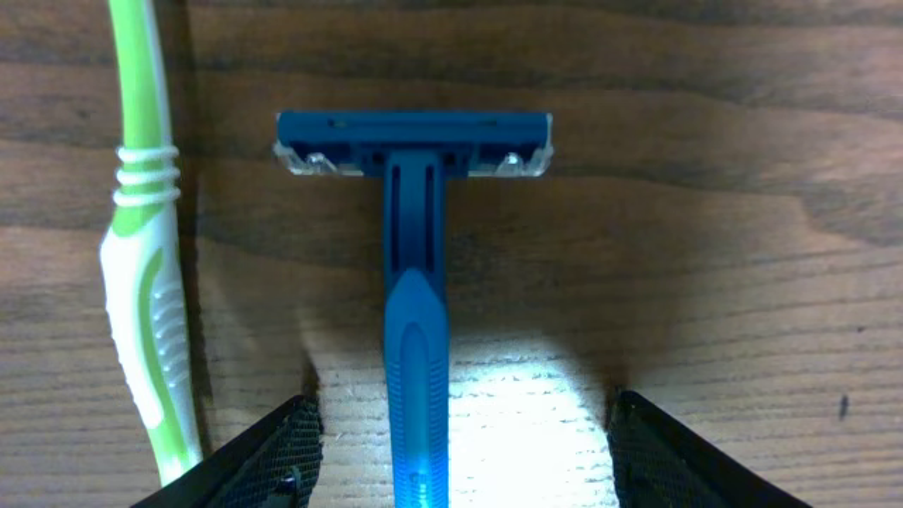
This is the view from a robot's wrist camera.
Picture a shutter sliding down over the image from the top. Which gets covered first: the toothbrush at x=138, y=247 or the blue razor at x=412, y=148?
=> the blue razor
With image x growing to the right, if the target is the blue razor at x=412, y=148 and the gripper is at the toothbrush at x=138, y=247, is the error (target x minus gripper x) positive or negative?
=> positive
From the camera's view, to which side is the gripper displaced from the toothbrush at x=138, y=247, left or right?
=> right
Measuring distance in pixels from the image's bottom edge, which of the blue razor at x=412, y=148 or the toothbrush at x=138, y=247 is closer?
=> the toothbrush
